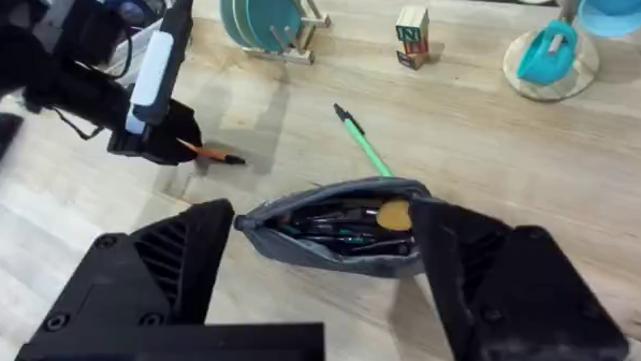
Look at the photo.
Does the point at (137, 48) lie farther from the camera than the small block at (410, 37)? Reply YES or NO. YES.
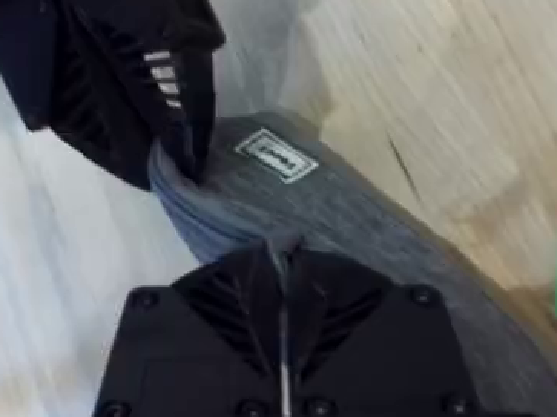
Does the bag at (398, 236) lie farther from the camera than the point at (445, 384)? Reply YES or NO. YES.
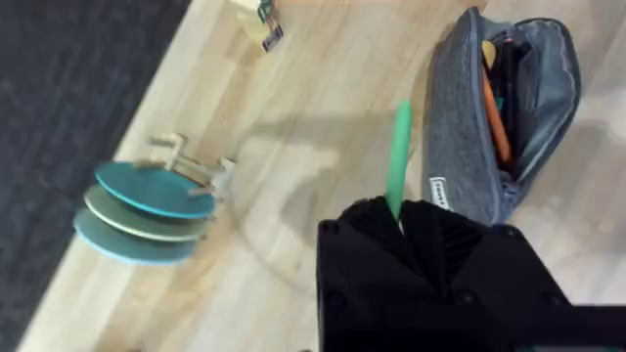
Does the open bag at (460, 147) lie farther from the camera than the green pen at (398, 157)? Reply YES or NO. YES.
